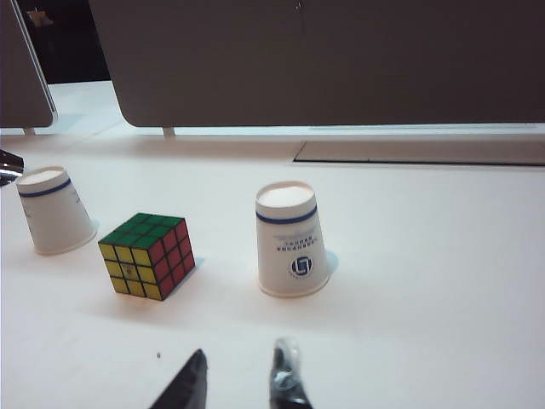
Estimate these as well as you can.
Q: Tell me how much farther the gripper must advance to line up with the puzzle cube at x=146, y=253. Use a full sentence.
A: The approach-axis offset between the TCP and the puzzle cube at x=146, y=253 is 201 millimeters.
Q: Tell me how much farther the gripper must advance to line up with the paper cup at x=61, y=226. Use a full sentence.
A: The approach-axis offset between the TCP and the paper cup at x=61, y=226 is 302 millimeters.
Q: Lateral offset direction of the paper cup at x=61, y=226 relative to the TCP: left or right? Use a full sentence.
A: The paper cup at x=61, y=226 lies to the gripper's left.
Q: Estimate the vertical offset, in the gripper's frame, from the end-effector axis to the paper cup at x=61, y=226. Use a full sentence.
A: The up/down offset of the paper cup at x=61, y=226 from the tool axis, in the gripper frame, is 175 millimeters down.
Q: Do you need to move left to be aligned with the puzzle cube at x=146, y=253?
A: Yes
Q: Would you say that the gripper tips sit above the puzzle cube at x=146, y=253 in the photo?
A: No.
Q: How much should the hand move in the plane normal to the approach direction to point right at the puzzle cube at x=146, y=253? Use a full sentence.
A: To center the puzzle cube at x=146, y=253 on the tool axis, the gripper moves 109 millimeters to the left and 132 millimeters down.
